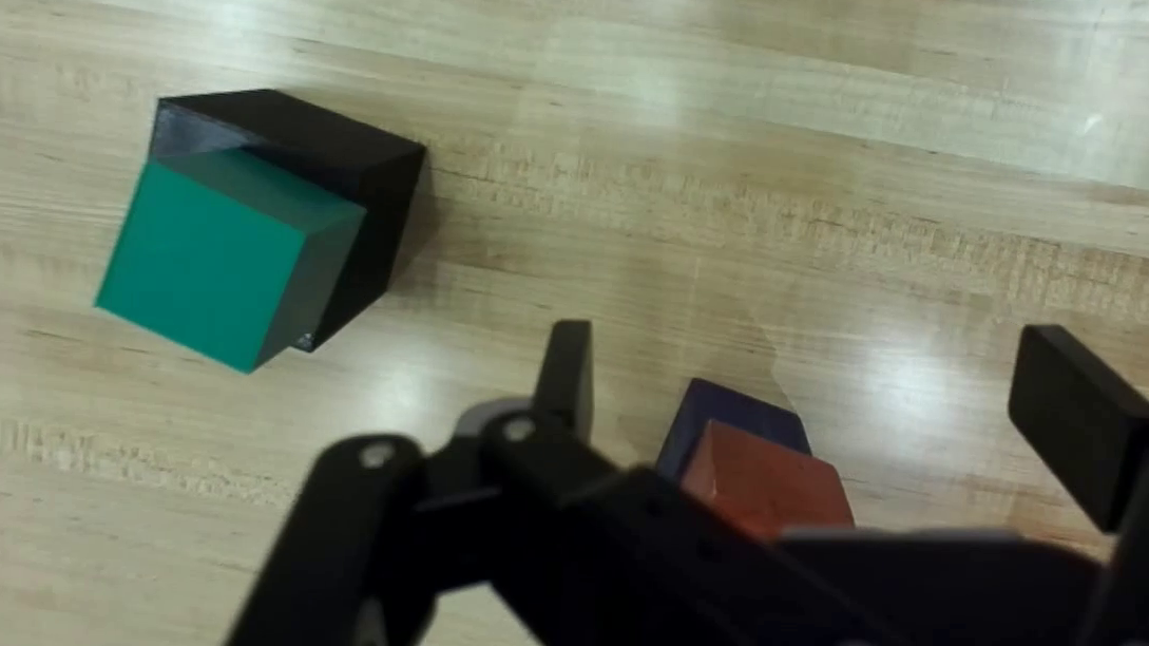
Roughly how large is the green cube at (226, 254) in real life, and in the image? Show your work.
Real span ≈ 5.9 cm
Edges: (186, 345), (267, 163)
Span in the image = √((267 − 186)² + (345 − 163)²) = 199 px
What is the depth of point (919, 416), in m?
0.328
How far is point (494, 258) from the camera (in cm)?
31.9
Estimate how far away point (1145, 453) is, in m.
0.121
